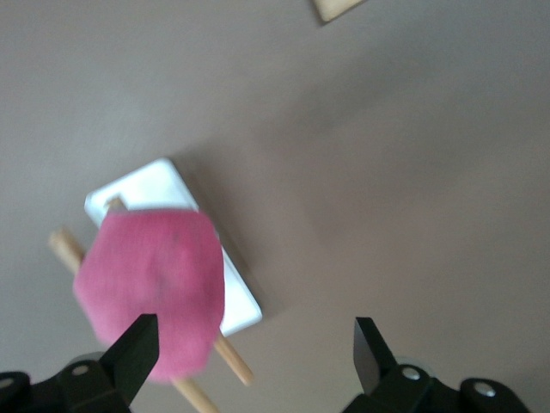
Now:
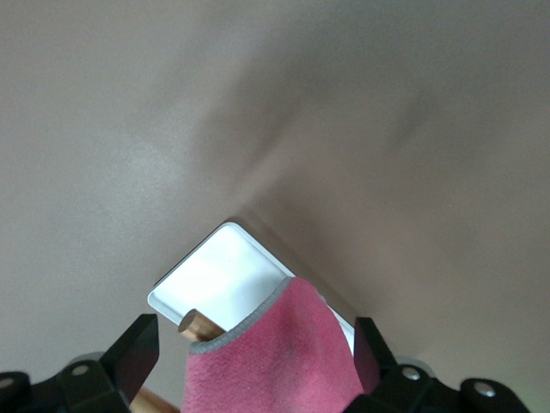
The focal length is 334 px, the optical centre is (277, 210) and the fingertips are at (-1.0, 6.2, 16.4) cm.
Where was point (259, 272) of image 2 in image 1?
[176, 203]
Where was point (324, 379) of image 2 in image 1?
[194, 270]
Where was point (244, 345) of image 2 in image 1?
[141, 220]
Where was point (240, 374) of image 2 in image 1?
[136, 234]
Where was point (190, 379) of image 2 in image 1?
[101, 230]
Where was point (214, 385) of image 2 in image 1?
[115, 238]
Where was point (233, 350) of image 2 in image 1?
[135, 218]
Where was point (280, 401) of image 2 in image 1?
[158, 266]
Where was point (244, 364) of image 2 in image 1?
[138, 232]
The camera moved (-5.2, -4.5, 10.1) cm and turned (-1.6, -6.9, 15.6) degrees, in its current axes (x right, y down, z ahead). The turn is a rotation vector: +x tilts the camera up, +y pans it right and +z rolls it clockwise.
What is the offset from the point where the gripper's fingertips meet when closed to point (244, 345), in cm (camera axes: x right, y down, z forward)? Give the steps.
Match in image 1: (141, 220)
Lens distortion: small
Without the rotation = (141, 220) rotated by (1.6, 6.9, -15.6) degrees = (192, 240)
Parallax in y = 240 - 345 = -105 px
Pixels from centre = 240 - 210 = 30 px
Depth = (focal length * move down - pixels from centre * move ahead) / parallax = (334 * (-4.5) - 30 * 10.1) / (-105) = (-1503 - 303) / (-105) = -1806 / (-105) = 17.2 cm
Right of the camera = (x - centre x) * depth / focal length = (244 - 277) * 17.2 / 334 = -1.7 cm
Down from the camera = (y - centre y) * depth / focal length = (345 - 210) * 17.2 / 334 = 7.0 cm
From the fingertips = (right, down, depth) - fingertips = (-1.7, 7.0, 17.2) - (-1.0, 6.2, 16.4) = (-0.7, 0.8, 0.8) cm
Would closing now pinch that exact spot? maybe
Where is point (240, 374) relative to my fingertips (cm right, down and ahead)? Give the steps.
Match in image 1: (136, 234)
Lens distortion: small
Without the rotation = (136, 234) rotated by (1.6, 6.9, -15.6) degrees = (191, 254)
Parallax in y = 254 - 374 = -120 px
Pixels from centre = 254 - 210 = 44 px
Depth = (focal length * move down - pixels from centre * move ahead) / parallax = (334 * (-4.5) - 44 * 10.1) / (-120) = (-1503 - 444.4) / (-120) = -1947.4 / (-120) = 16.2 cm
Right of the camera = (x - centre x) * depth / focal length = (240 - 277) * 16.2 / 334 = -1.8 cm
Down from the camera = (y - centre y) * depth / focal length = (374 - 210) * 16.2 / 334 = 8.0 cm
From the fingertips = (right, down, depth) - fingertips = (-1.8, 8.0, 16.2) - (-1.0, 6.2, 16.4) = (-0.8, 1.8, -0.2) cm
Would closing now pinch that exact spot? maybe
